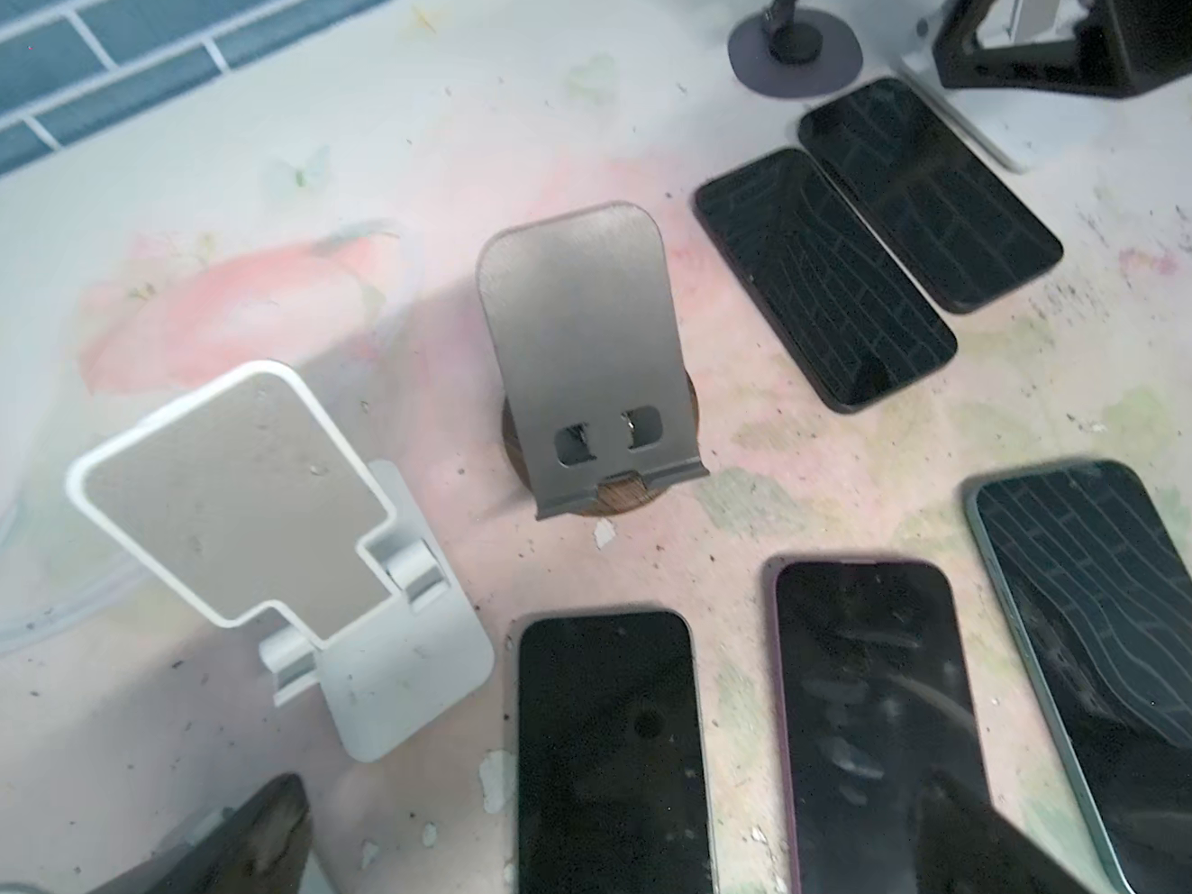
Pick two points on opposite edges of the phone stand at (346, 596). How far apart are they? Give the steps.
Real size ≈ 14.3 cm
Endpoints: (159, 410), (453, 703)
Size in pixels = √((453 - 159)² + (703 - 410)²) = 415 px
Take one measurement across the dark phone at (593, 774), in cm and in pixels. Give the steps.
Real size ≈ 7.0 cm
Endpoints: (518, 775), (704, 773)
Size in pixels = √((704 - 518)² + (775 - 773)²) = 186 px
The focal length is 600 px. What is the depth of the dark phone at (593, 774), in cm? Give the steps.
Depth = focal length × real size / size in pixels = 600 × 7.0 / 186 = 22.6 cm
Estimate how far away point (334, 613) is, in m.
0.210
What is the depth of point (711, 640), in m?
0.247
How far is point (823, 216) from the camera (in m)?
0.324
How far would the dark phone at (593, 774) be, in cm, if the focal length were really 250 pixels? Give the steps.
Depth = focal length × real size / size in pixels = 250 × 7.0 / 186 = 9.4 cm
